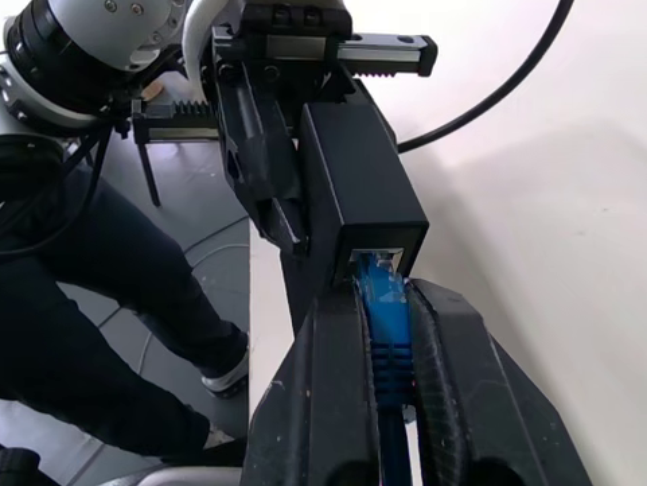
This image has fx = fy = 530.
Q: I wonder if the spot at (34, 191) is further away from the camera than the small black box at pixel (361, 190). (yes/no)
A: yes
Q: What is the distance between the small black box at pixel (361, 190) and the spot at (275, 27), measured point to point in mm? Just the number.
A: 68
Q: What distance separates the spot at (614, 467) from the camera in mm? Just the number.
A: 168
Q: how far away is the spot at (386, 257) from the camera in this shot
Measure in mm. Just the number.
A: 108
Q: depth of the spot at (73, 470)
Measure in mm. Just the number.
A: 1109
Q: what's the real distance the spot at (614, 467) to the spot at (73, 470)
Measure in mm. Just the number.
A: 1200
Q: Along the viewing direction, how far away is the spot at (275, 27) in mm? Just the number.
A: 149
